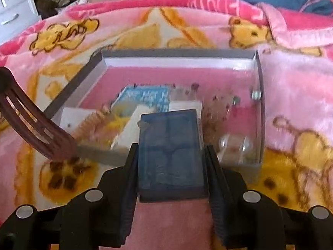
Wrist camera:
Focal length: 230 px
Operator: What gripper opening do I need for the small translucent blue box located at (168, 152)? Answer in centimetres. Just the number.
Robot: 3.0
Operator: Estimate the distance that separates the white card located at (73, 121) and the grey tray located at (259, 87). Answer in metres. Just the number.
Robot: 0.277
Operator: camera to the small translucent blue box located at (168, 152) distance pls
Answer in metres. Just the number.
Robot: 0.105
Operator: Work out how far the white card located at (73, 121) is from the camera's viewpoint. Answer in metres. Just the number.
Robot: 0.328
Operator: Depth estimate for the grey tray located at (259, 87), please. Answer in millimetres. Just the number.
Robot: 313
